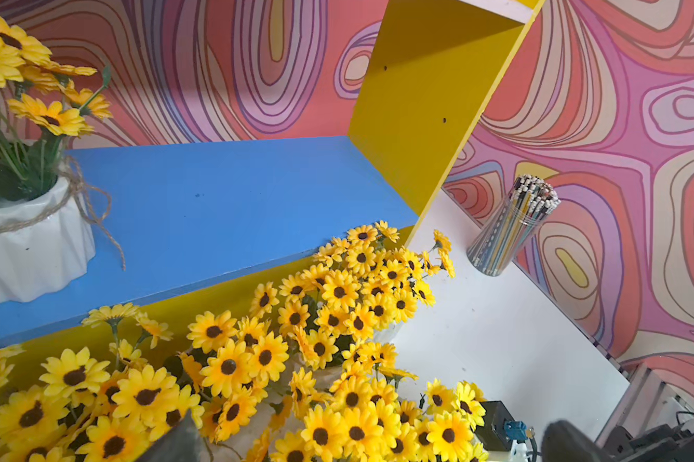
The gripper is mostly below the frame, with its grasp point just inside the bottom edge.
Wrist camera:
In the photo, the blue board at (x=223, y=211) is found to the left of the gripper.
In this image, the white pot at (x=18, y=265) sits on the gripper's left.
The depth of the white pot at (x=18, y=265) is 23 cm.
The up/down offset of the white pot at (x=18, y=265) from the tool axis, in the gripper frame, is 3 cm down.
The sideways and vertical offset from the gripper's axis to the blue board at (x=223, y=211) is 16 cm left and 6 cm down.
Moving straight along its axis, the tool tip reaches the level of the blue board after 29 cm.
